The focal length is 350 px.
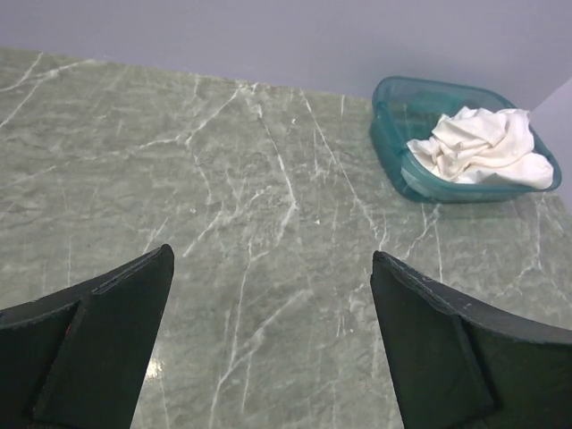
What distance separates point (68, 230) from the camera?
0.398 meters

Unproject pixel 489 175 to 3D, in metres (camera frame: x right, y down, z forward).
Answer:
(0.334, -0.067, 0.567)

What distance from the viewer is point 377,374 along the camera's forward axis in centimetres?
42.5

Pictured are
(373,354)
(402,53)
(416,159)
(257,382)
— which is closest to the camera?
(257,382)

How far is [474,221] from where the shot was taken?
624 mm

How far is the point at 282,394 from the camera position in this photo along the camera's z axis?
1.249ft

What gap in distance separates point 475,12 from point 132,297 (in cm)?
71.7

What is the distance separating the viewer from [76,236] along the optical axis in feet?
1.302

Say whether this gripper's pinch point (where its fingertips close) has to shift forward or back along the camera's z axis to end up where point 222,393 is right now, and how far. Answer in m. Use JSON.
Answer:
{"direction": "forward", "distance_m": 0.214}

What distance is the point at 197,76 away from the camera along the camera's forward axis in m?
0.591

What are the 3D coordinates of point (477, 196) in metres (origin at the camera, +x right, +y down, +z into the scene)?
(0.329, -0.035, 0.593)

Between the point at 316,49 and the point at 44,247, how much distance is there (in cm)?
50.5

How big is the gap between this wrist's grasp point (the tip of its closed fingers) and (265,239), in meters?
0.323

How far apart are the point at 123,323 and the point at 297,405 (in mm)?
330

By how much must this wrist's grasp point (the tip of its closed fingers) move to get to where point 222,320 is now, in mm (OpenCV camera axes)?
(-65, 101, 251)

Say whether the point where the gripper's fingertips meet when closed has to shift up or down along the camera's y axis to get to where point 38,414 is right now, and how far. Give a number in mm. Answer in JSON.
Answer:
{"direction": "down", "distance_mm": 24}

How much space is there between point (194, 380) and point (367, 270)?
27.0 cm

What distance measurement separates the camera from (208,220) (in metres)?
0.460

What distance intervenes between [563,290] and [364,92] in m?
0.511

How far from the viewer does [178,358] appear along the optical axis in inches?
14.44

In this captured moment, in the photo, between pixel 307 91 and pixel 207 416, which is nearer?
pixel 207 416

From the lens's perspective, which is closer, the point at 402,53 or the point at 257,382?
the point at 257,382

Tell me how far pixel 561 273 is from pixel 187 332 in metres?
0.659

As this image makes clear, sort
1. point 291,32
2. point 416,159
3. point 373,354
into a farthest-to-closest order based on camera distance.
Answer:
point 291,32 > point 416,159 > point 373,354

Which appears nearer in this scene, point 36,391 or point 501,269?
point 36,391

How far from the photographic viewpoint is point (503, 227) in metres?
0.642

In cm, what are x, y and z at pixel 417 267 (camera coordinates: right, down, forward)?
(20.2, 7.7, 52.9)
